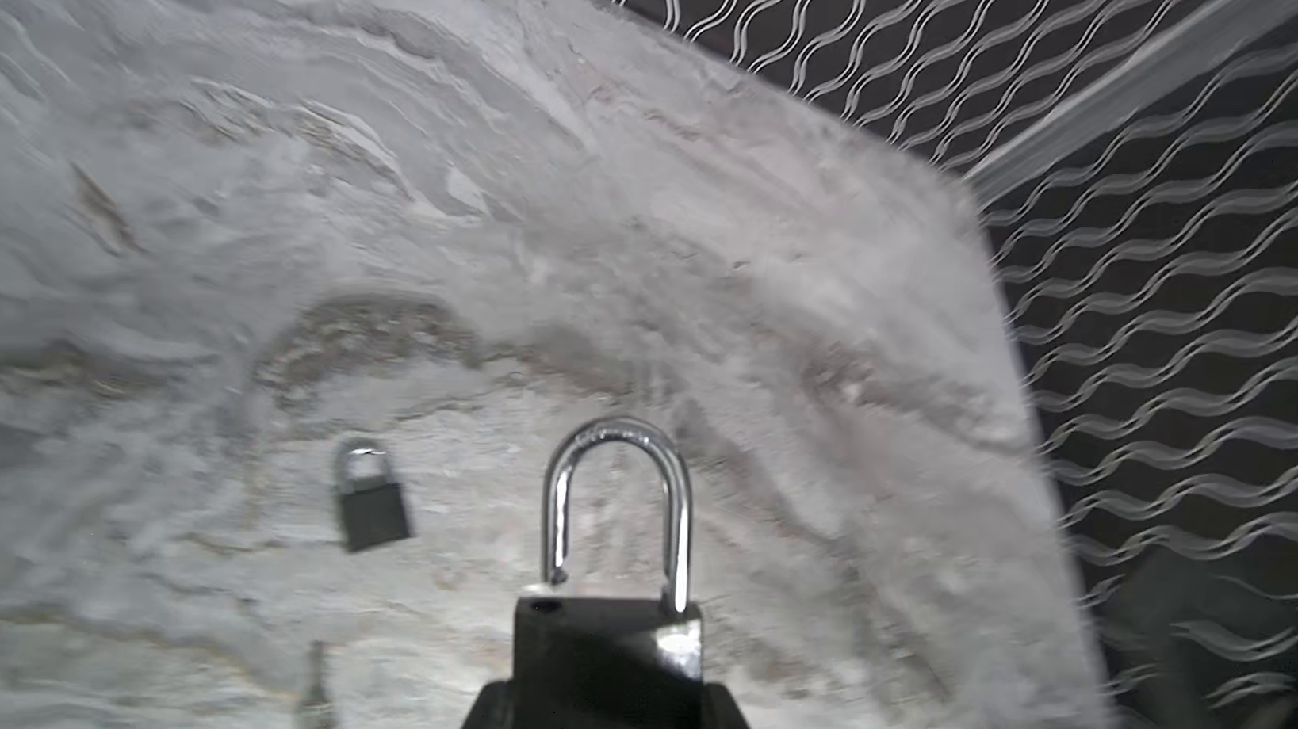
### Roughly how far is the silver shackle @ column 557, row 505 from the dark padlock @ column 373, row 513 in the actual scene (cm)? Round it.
Close to 21 cm.

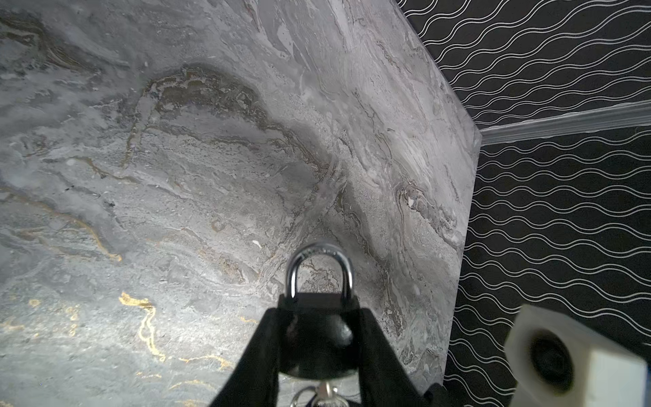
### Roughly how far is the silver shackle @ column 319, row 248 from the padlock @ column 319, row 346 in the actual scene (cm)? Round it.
Close to 3 cm.

